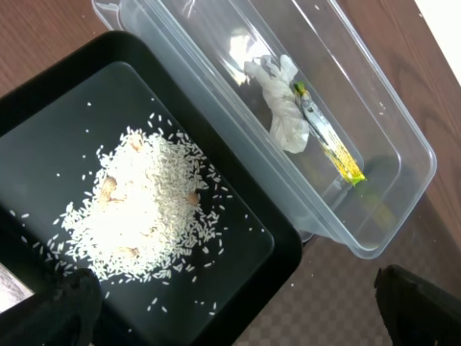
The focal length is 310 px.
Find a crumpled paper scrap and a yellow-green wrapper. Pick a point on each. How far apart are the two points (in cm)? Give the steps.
Crumpled paper scrap: at (281, 96), depth ≈ 31.4 cm
Yellow-green wrapper: at (334, 155), depth ≈ 33.7 cm
Offset across the image ≈ 8.3 cm
Depth offset = 33.7 − 31.4 = 2.3 cm
Distance = √(offset across the image² + depth offset²) = √(8.3² + 2.3²) = 8.6 cm
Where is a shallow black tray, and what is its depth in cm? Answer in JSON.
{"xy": [23, 163], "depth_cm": 25.5}
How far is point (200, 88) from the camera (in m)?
0.244
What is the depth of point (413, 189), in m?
0.290
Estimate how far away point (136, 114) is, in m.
0.292
